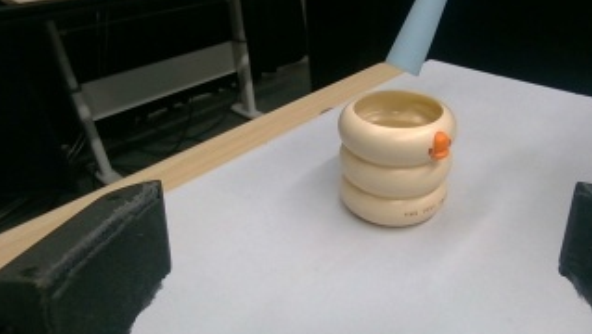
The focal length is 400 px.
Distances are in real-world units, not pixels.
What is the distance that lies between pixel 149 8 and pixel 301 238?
1.611 metres

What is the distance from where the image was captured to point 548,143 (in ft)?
1.527

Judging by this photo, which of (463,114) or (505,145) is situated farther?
(463,114)

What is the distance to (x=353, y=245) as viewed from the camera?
0.351 m

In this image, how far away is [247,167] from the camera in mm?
468

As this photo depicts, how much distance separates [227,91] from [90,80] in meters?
0.854

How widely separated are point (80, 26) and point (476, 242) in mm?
1657

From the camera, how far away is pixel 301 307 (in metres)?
0.301

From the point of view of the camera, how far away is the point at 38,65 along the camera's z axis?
1475 millimetres

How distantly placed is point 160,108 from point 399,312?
2.097 metres

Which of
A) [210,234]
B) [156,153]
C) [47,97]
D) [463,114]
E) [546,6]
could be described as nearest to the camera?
[210,234]

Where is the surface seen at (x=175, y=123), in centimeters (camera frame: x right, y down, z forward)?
(-60.9, -22.2, 210.7)

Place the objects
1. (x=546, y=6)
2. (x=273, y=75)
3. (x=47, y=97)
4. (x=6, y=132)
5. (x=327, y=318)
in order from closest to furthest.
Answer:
(x=327, y=318)
(x=546, y=6)
(x=6, y=132)
(x=47, y=97)
(x=273, y=75)

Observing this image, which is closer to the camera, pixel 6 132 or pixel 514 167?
pixel 514 167

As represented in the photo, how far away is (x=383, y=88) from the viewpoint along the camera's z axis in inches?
25.10

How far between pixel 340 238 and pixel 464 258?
0.107m

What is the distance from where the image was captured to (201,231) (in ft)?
1.253

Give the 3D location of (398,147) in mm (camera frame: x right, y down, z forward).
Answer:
(81, -15, 314)

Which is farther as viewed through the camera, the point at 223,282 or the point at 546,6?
the point at 546,6

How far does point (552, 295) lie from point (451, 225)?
0.323ft

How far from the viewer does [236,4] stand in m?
1.835

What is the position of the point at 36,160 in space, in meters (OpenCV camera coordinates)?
(-0.831, -0.020, 1.359)

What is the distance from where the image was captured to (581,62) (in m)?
0.709
